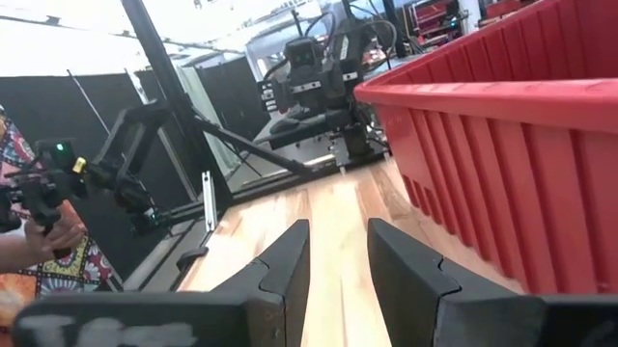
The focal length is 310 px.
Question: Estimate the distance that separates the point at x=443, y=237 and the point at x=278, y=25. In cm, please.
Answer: 515.9 cm or so.

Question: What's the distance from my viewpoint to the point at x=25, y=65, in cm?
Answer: I'd say 241.2 cm.

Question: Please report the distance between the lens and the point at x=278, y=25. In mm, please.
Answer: The point at x=278, y=25 sits about 4904 mm away.

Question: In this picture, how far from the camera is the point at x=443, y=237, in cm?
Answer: It's 40.0 cm away.

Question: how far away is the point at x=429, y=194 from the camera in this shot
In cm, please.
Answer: 41.0 cm from the camera.

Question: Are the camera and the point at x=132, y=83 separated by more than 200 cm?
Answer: Yes.

